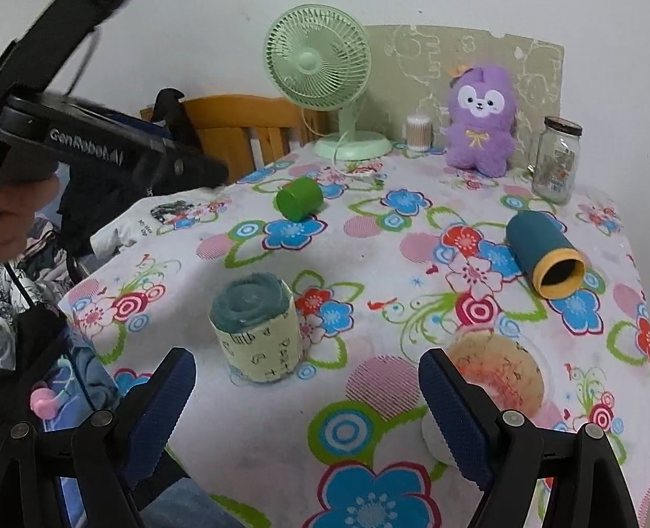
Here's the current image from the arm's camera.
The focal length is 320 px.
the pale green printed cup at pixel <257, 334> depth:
0.209 meters.
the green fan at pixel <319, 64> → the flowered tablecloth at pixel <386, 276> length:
0.402 meters.
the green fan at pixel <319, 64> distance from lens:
0.487 meters.
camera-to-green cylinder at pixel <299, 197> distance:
0.423 meters.
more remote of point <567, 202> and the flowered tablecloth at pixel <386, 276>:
Point <567, 202>.
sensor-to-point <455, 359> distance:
0.191 meters.
